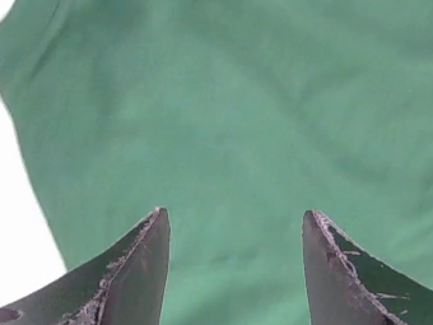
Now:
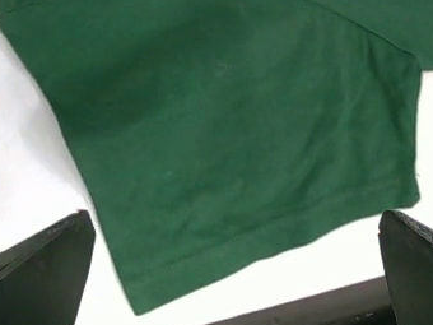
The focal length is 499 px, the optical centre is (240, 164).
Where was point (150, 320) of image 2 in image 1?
out of view
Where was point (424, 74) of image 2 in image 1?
hidden
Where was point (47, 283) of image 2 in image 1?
on the gripper
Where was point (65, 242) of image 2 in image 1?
on the gripper
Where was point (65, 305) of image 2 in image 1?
on the gripper
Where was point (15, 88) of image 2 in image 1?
out of view
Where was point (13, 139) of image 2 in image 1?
out of view
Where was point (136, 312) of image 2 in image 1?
out of view
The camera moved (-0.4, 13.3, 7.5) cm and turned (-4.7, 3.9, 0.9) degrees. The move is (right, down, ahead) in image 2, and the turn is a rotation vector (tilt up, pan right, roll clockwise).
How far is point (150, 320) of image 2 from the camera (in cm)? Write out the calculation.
In image 1: out of view, so can't triangulate
Depth: about 29.6 cm
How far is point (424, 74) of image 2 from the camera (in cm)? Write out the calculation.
In image 1: hidden, so can't triangulate
Depth: about 30.1 cm
